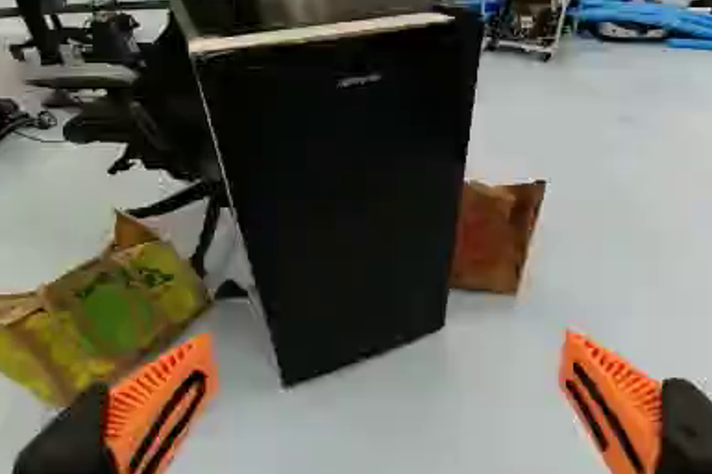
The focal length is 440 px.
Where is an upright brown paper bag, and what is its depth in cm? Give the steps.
Location: (494, 237)
Edges: (489, 292), (504, 184)
Size in the image = sqrt((504 - 489)^2 + (292 - 184)^2) = 109 px
Physical size: about 32.9 cm
Depth = focal length * physical size / size in the image = 440 * 32.9 / 109 = 132.8 cm
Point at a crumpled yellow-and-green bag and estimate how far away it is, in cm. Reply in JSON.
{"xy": [110, 311], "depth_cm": 108.7}
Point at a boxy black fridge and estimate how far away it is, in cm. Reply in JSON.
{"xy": [337, 184], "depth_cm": 78.6}
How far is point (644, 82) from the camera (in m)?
2.602
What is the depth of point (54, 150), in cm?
203.8
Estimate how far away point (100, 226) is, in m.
1.605
